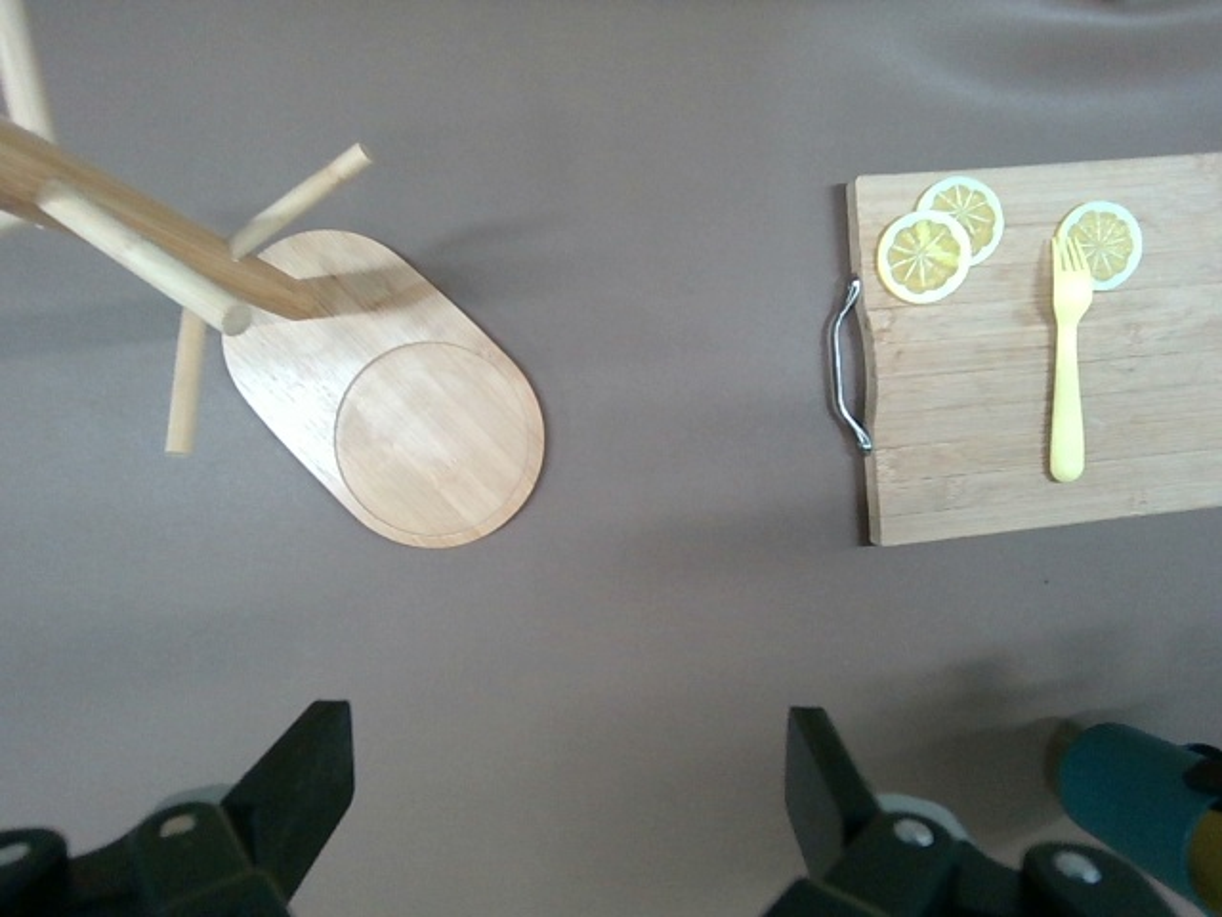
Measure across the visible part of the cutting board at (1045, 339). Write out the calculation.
Real size ~ 23.5 cm
Edges: (1033, 167), (1058, 523)
Size in the image = sqrt((1058 - 1033)**2 + (523 - 167)**2) = 357 px
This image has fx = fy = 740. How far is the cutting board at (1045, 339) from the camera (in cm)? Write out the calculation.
Depth = focal length * real size / size in the image = 740 * 23.5 / 357 = 48.7 cm
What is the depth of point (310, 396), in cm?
44.9
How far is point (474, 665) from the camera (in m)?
0.480
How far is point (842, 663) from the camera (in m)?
0.504
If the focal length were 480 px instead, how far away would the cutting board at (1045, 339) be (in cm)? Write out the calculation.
Depth = focal length * real size / size in the image = 480 * 23.5 / 357 = 31.6 cm
